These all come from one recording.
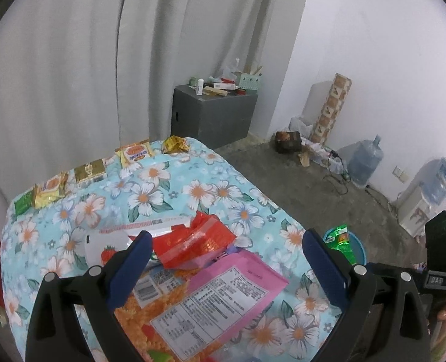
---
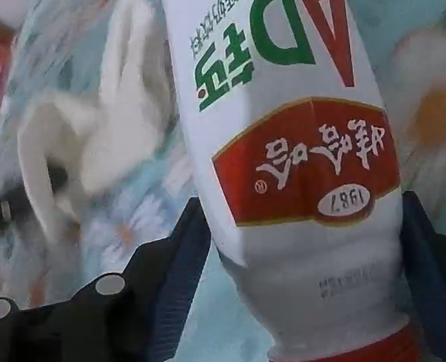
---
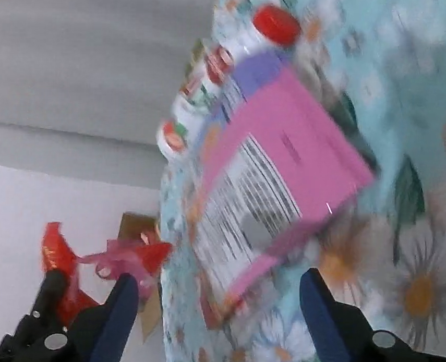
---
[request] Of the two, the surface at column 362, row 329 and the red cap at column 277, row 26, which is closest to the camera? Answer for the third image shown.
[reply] the surface at column 362, row 329
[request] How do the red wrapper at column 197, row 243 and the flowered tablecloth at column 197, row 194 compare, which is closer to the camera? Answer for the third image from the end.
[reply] the red wrapper
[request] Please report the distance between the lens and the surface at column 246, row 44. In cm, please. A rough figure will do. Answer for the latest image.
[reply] 23cm
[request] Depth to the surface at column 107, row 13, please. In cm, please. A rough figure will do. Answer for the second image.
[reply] 30cm
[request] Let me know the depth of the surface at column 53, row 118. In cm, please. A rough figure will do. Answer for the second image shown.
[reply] 22cm
